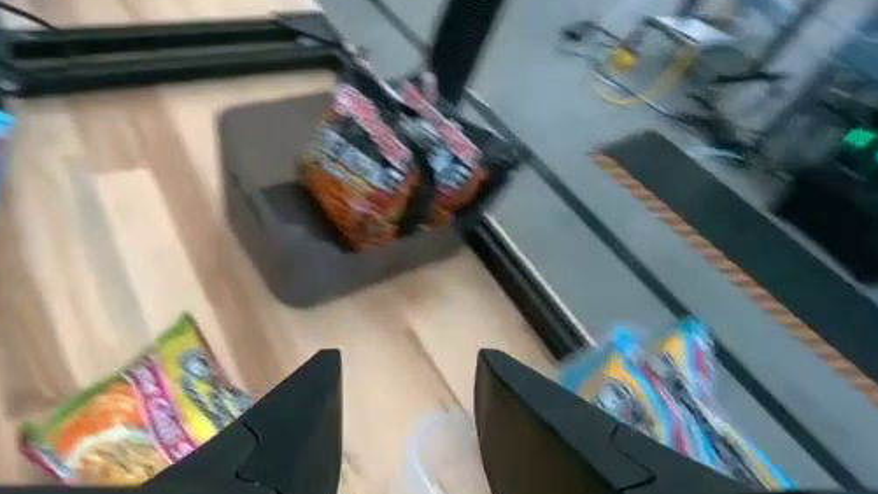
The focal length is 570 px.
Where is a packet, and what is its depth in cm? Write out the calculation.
Pixel: (153, 412)
Endpoints: (55, 474), (216, 363)
Apparent size = √((216 - 55)² + (474 - 363)²) = 196 px
Actual size ≈ 10.0 cm
Distance = focal length × actual size / apparent size = 570 × 10.0 / 196 = 29.1 cm
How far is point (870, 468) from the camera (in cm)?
147.2
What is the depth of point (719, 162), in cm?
231.1
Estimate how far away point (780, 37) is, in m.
2.502
